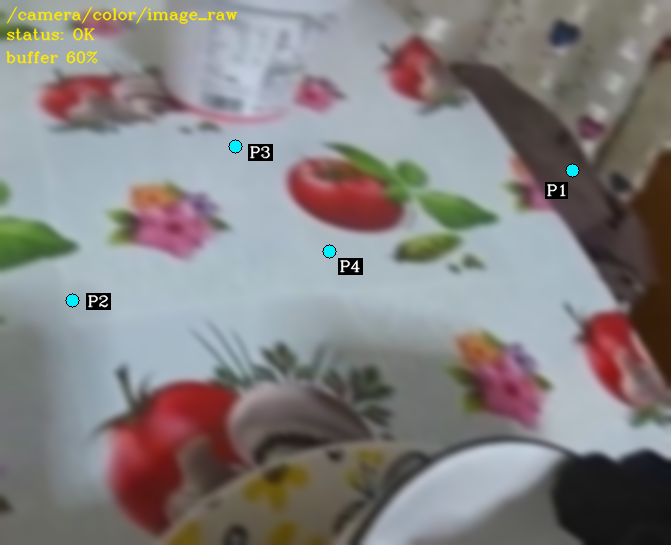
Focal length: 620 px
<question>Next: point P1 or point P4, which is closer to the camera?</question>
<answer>point P4</answer>
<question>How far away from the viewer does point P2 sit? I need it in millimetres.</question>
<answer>239</answer>
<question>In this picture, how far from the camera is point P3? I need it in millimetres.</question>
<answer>350</answer>
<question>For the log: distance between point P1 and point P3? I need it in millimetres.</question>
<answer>485</answer>
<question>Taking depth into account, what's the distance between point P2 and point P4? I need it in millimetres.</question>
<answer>126</answer>
